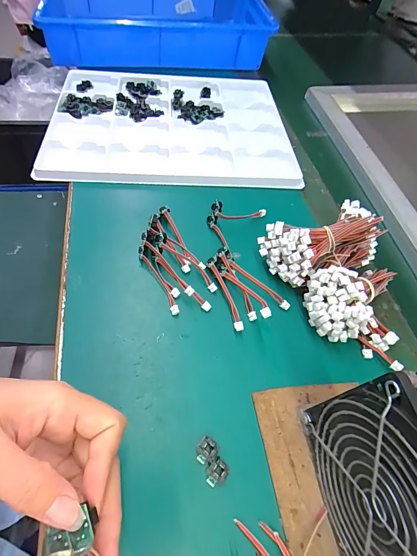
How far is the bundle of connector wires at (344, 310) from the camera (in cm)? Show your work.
Endpoints: (310, 275), (398, 339)
Physical span ≈ 10.5 cm
Apparent span = √((398 − 310)² + (339 − 275)²) = 109 px
Focal length ≈ 300 px
Distance = focal length × physical span ÷ apparent span = 300 × 10.5 ÷ 109 = 28.9 cm
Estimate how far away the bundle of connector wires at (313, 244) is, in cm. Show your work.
Endpoints: (260, 255), (382, 218)
Physical span ≈ 13.3 cm
Apparent span = √((382 − 260)² + (255 − 218)²) = 127 px
Distance = focal length × physical span ÷ apparent span = 300 × 13.3 ÷ 127 = 31.4 cm
